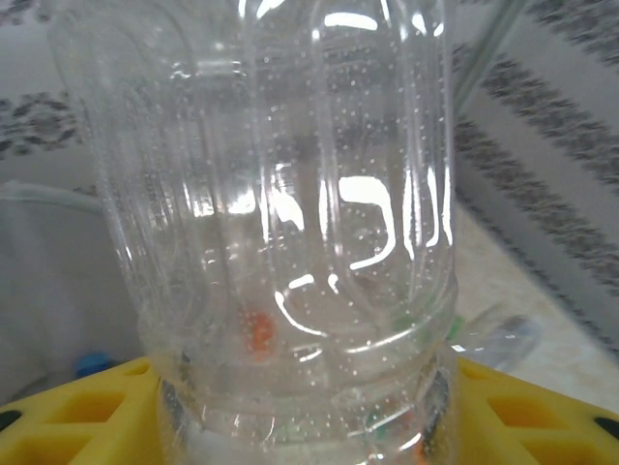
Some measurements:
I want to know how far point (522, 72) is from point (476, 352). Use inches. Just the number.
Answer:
19.2
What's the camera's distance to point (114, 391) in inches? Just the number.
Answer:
2.8
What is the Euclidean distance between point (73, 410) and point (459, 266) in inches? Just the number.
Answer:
26.6
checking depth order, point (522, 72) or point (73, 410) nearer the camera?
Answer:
point (73, 410)
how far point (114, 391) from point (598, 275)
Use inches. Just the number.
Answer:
31.7
